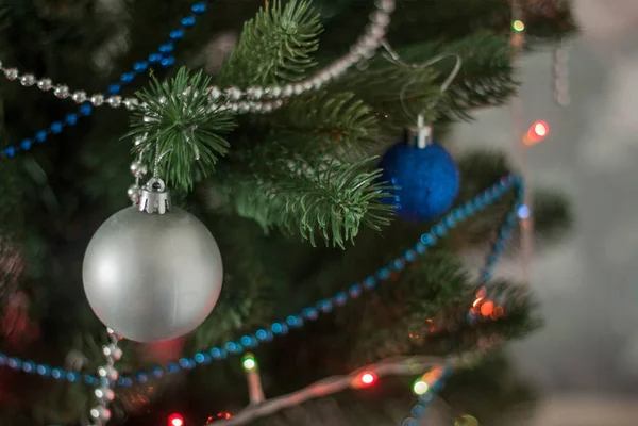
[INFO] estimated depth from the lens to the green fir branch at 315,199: 38 centimeters
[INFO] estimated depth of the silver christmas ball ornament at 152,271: 38 centimeters
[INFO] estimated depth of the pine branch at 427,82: 44 centimeters
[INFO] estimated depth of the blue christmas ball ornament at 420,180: 47 centimeters
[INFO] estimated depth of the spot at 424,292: 52 centimeters
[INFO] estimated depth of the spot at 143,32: 47 centimeters
